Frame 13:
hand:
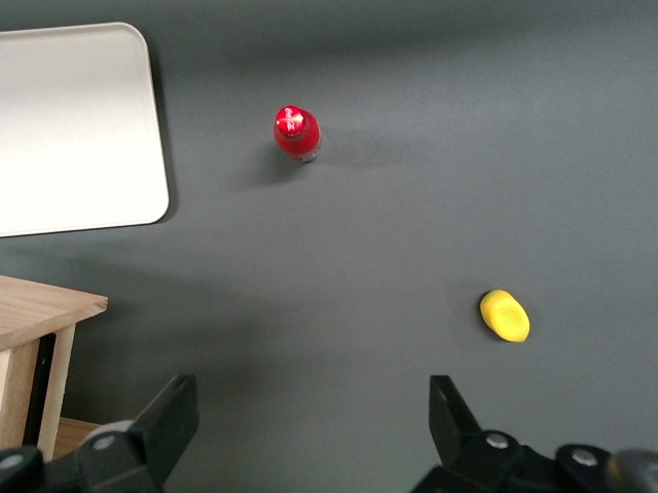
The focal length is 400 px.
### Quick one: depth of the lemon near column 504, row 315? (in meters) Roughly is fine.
0.54

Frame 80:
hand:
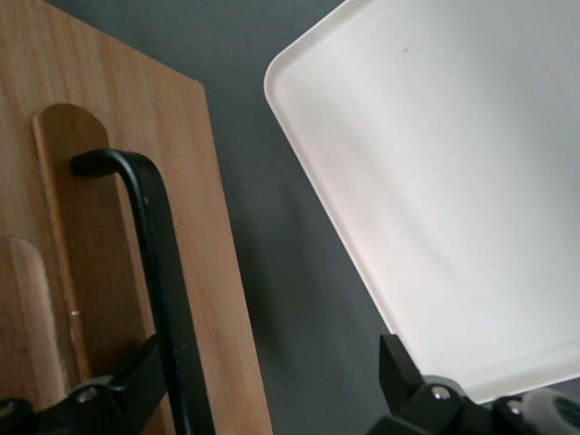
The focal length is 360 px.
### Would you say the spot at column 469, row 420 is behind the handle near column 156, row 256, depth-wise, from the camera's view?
No

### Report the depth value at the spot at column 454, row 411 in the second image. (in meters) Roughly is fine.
0.09

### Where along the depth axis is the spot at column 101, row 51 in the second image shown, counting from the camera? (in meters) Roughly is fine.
0.16

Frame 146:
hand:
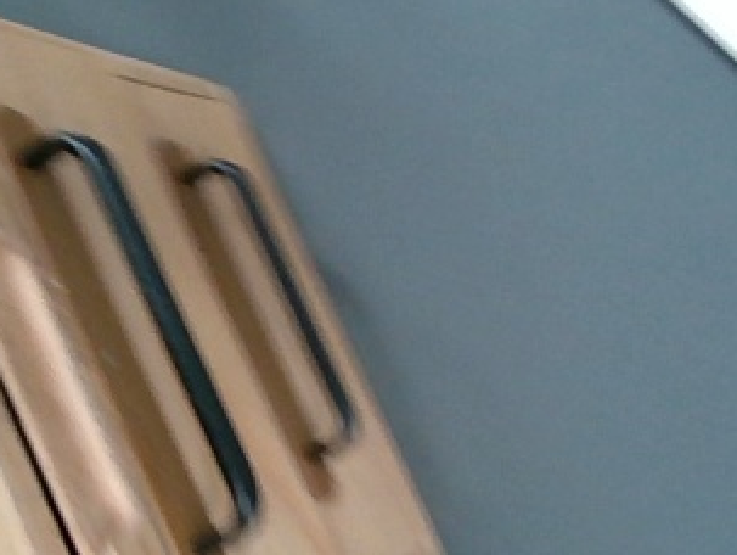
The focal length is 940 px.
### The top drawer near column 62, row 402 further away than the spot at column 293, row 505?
No

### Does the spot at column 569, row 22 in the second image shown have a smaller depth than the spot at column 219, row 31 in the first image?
Yes

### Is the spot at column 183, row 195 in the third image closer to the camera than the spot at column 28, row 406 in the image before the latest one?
No

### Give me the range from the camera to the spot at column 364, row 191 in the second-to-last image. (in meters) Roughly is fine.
0.35

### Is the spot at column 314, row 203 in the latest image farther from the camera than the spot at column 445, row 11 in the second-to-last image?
Yes

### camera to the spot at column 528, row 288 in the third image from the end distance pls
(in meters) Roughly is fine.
0.58

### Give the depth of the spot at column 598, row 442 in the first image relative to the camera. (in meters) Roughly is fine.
0.60

